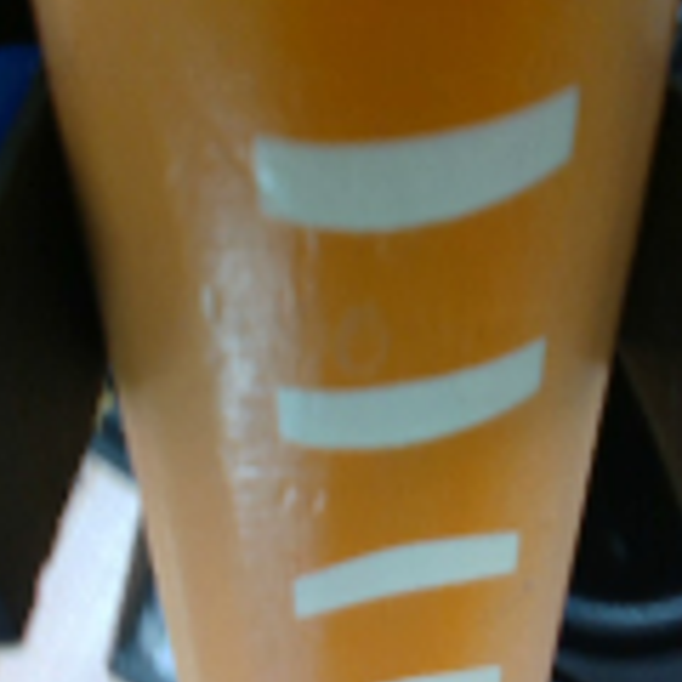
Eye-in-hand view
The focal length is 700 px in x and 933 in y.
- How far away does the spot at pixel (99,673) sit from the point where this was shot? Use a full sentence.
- The camera is separated from the spot at pixel (99,673) by 13.8 in.
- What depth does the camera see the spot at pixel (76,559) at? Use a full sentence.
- Looking through the camera, the spot at pixel (76,559) is about 12.8 in away.
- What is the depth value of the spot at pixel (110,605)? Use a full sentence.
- The camera is separated from the spot at pixel (110,605) by 13.2 in.
